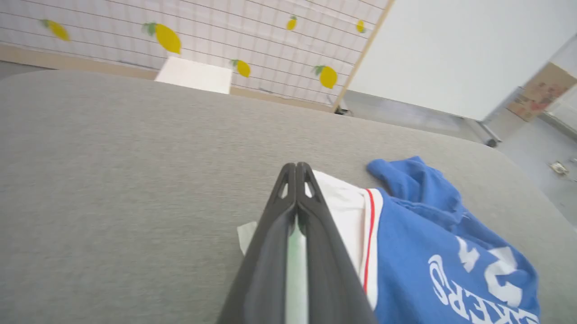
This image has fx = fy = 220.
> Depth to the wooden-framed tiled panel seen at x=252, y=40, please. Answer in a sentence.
The depth is 74.8 centimeters.
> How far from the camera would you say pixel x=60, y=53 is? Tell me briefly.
Approximately 69.6 centimeters.
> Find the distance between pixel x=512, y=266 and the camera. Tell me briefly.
About 24.9 centimeters.
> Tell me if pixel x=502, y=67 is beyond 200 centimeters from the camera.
No.
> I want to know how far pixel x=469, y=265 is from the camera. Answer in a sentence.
It's roughly 23.5 centimeters from the lens.
